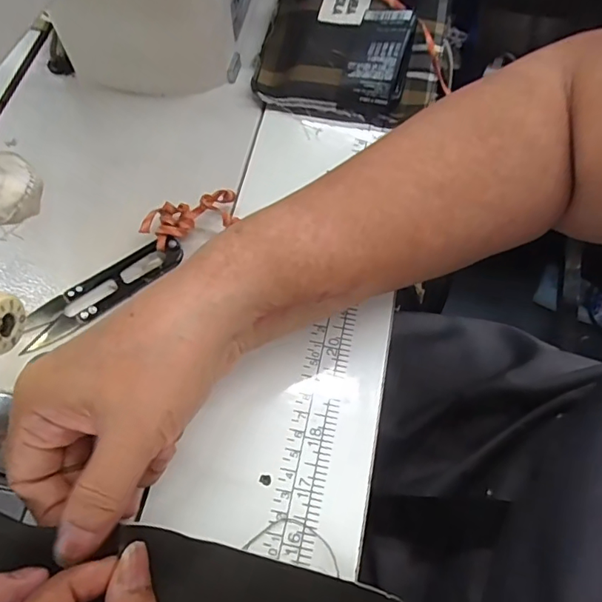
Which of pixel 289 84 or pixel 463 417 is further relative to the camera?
pixel 463 417

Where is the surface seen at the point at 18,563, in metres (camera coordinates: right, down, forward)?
(-0.112, 0.104, 0.203)

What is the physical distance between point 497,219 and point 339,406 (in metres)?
0.123

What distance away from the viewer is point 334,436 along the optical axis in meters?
0.259

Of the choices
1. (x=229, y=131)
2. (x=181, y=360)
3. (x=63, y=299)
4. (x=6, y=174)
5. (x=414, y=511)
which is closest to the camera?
(x=6, y=174)

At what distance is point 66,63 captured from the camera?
370mm

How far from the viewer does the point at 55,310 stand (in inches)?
11.43

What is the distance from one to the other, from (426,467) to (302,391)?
0.213 meters

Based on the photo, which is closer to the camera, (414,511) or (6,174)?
(6,174)

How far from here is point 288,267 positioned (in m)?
0.216

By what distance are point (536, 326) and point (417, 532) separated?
0.840 m

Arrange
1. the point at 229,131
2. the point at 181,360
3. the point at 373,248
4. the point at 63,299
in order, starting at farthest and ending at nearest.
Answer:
the point at 229,131
the point at 63,299
the point at 373,248
the point at 181,360

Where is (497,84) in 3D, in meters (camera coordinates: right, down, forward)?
(0.095, -0.105, 0.248)

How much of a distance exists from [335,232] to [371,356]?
0.275 feet

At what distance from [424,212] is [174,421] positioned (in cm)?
14.4

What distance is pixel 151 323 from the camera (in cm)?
20.1

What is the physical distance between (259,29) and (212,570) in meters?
0.360

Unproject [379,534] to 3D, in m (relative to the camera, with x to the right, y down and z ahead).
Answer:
(0.067, 0.199, 0.429)

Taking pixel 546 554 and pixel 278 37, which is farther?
pixel 278 37

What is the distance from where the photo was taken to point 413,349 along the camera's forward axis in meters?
0.462

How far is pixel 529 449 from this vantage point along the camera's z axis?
1.210ft

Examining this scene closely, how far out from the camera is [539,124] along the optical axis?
0.243 metres

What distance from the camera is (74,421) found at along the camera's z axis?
0.679 feet
